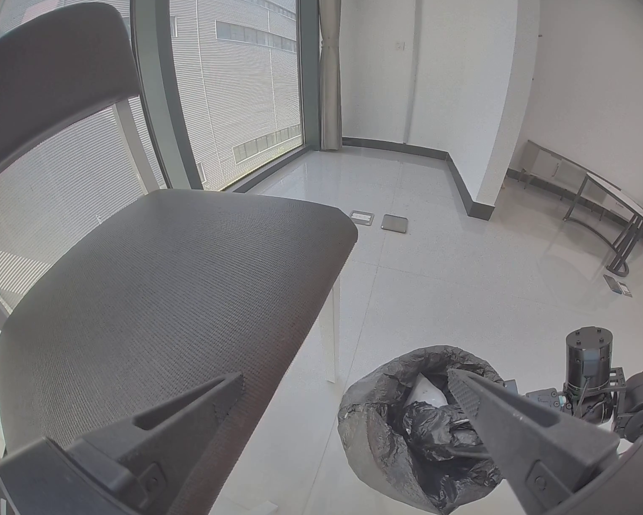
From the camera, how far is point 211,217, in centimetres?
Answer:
I'd estimate 21.2 centimetres.
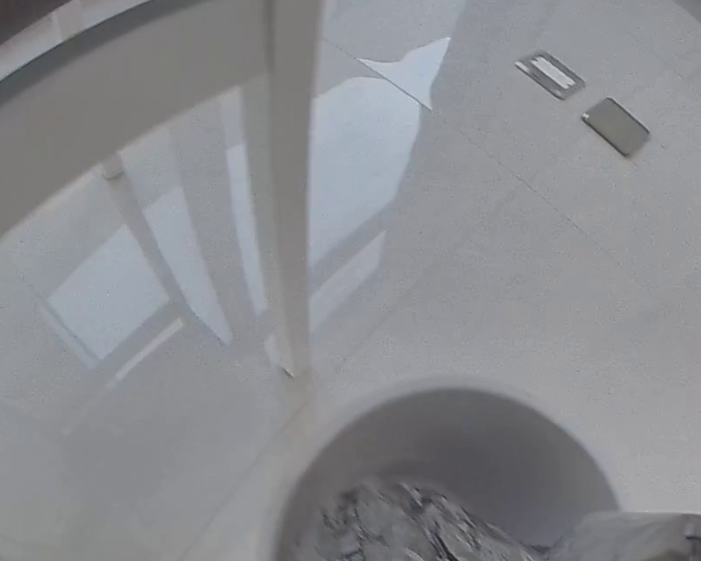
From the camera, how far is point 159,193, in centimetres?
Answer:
I'd estimate 60.1 centimetres.
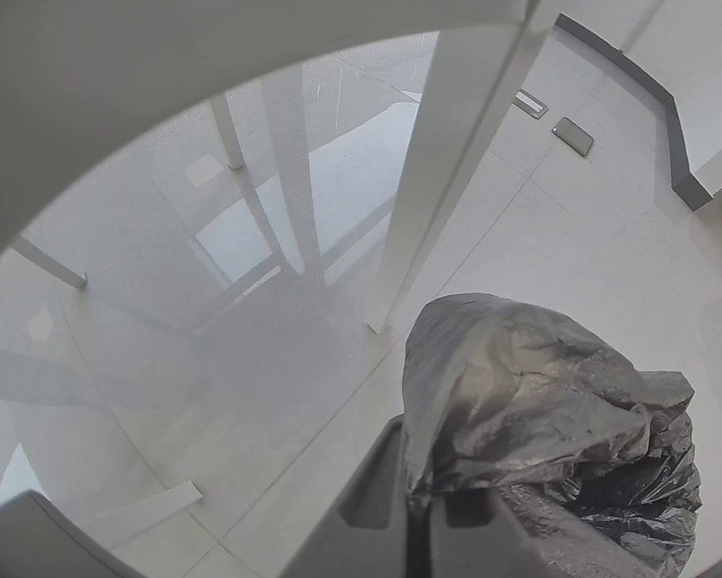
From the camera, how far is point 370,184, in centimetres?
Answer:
I'd estimate 45.6 centimetres.
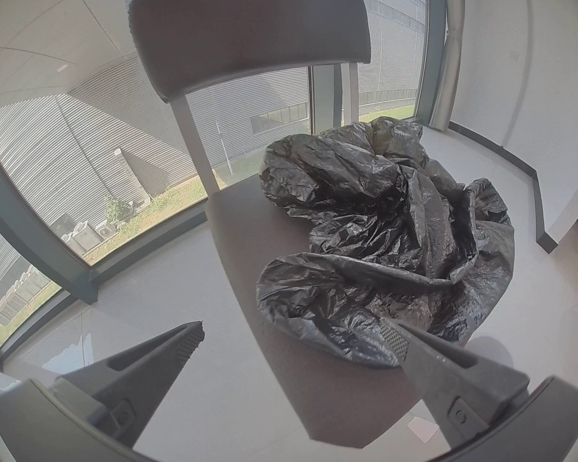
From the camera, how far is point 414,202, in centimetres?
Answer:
I'd estimate 15.7 centimetres.
